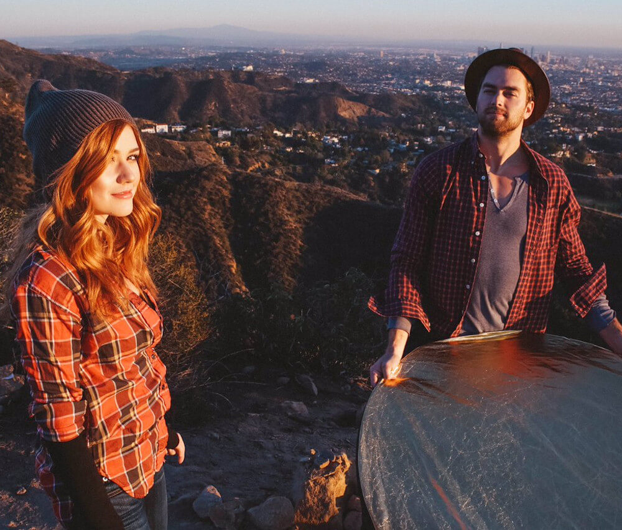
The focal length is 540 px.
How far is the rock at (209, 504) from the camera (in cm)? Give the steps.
Opposite edges: (218, 491), (196, 515)
Actual size ~ 16.4 cm
Size in pixels = sqrt((218 - 196)**2 + (515 - 491)**2) = 33 px
Depth = focal length * actual size / size in pixels = 540 * 16.4 / 33 = 268.4 cm
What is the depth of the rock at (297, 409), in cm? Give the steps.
Opposite edges: (282, 407), (308, 409)
Actual size ~ 20.7 cm
Size in pixels = sqrt((308 - 282)**2 + (409 - 407)**2) = 26 px
Depth = focal length * actual size / size in pixels = 540 * 20.7 / 26 = 429.9 cm
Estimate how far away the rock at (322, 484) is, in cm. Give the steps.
Opposite edges: (327, 450), (313, 529)
Actual size ~ 38.6 cm
Size in pixels = sqrt((327 - 313)**2 + (529 - 450)**2) = 80 px
Depth = focal length * actual size / size in pixels = 540 * 38.6 / 80 = 260.6 cm
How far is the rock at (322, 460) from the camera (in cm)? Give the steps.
Opposite edges: (313, 457), (334, 457)
Actual size ~ 10.7 cm
Size in pixels = 334 - 313 = 21 px
Depth = focal length * actual size / size in pixels = 540 * 10.7 / 21 = 275.1 cm
